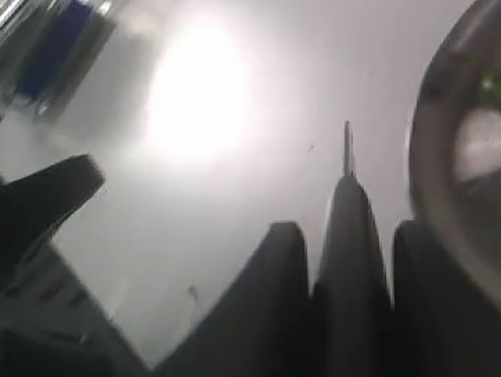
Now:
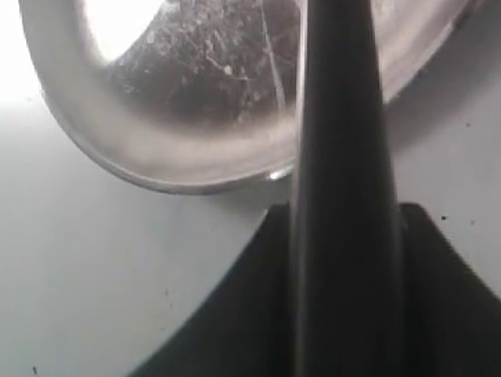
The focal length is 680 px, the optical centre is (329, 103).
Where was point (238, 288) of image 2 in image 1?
on the gripper
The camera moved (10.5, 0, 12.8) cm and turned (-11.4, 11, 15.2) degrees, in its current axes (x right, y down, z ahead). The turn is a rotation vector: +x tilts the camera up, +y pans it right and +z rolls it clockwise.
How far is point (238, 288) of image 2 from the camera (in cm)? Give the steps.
In image 1: it moves with the camera, so can't triangulate
Depth by eye ≈ 9.7 cm
